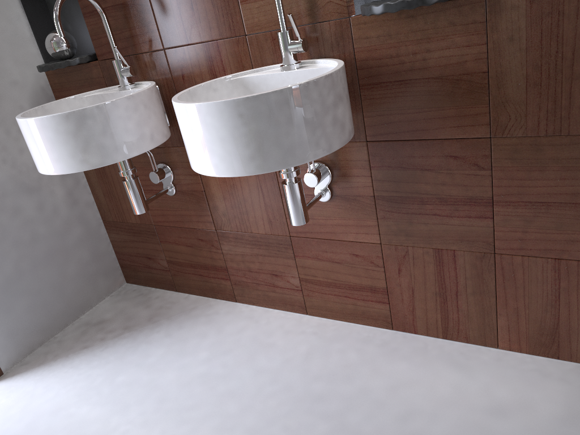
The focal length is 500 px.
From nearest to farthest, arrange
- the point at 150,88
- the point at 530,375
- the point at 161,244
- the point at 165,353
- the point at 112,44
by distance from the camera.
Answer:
1. the point at 530,375
2. the point at 150,88
3. the point at 112,44
4. the point at 165,353
5. the point at 161,244

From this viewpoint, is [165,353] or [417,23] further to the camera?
[165,353]

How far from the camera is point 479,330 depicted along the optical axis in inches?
57.0

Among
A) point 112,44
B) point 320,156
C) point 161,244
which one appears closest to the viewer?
point 320,156

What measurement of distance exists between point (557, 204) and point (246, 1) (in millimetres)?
941

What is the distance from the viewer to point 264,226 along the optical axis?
1688 mm

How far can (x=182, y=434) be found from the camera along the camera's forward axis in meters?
1.39

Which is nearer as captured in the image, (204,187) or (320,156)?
(320,156)

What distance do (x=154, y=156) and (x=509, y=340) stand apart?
4.26ft

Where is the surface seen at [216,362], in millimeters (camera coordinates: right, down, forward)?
(-240, 474, 1644)

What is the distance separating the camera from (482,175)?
4.07 feet

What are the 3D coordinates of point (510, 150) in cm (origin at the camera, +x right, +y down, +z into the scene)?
(52, -16, 118)

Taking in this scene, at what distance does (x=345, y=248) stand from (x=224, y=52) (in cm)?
68

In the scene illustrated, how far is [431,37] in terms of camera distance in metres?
1.16

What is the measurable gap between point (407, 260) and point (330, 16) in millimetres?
706

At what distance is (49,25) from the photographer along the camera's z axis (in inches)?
75.0

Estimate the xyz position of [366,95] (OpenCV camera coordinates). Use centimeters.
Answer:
(20, -32, 130)

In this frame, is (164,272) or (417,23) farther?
(164,272)

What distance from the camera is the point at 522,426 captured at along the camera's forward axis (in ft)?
3.94

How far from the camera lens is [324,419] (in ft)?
4.39

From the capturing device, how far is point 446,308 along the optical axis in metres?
1.47

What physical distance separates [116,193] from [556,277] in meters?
1.57

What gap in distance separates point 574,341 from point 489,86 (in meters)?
0.71
